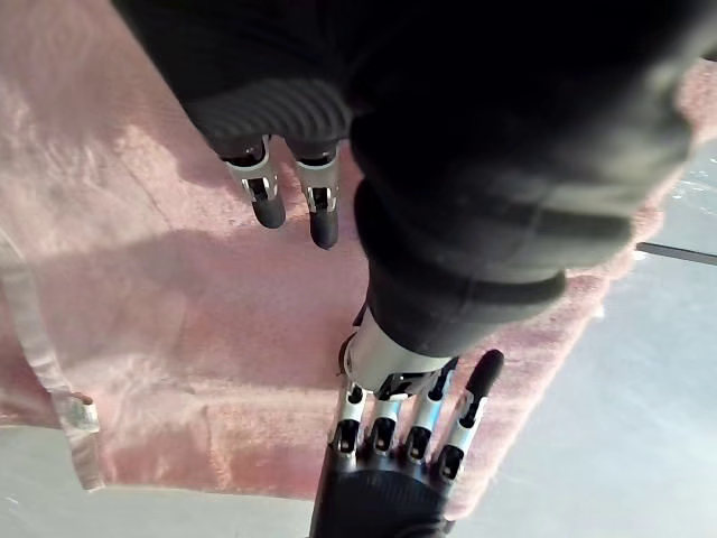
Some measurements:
How far does point (477,419) lie from the point of view of this shot, in inches?
7.2 inches
Of point (296,89) and point (281,139), which sits deeper in the scene?
Point (281,139)
what depth is point (597,240) at
Use inches.
2.7 inches
